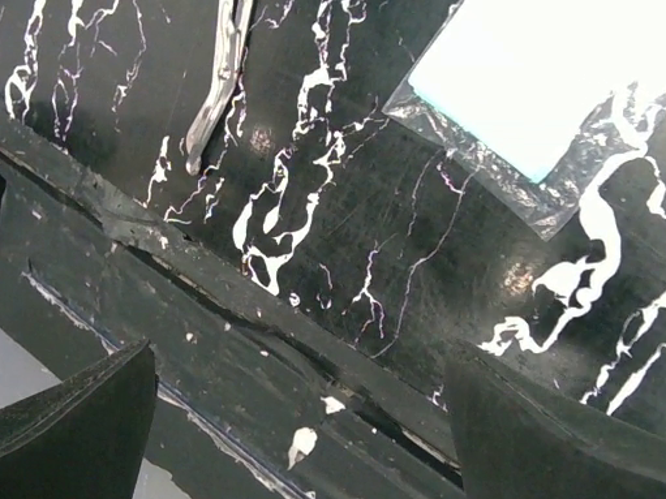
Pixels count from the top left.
Need depth of the spot at <409, 252> from the camera.
A) 26 cm
B) 6 cm
C) 55 cm
D) 12 cm
Answer: A)
Kindly provide the distance between the spot at <266, 110> and the spot at <51, 417>.
A) 22 cm
B) 37 cm
Answer: A)
How much distance separates the camera from the spot at <266, 110>?
A) 14 cm
B) 28 cm
C) 58 cm
D) 7 cm
Answer: B)
Pick the nearer of the spot at <51, 417> and the spot at <645, 342>.
A) the spot at <51, 417>
B) the spot at <645, 342>
Answer: A)
Where along the depth axis is the spot at <419, 111>, counting from the camera?
A) 11 cm
B) 24 cm
Answer: B)
Depth to the spot at <658, 332>, please.
A) 22 cm
B) 11 cm
C) 43 cm
D) 6 cm
Answer: A)
What is the depth value of the spot at <644, 284>?
A) 15 cm
B) 22 cm
Answer: B)
Estimate the true distance between the spot at <409, 252> and the spot at <645, 342>.
A) 19 cm
B) 10 cm
Answer: B)
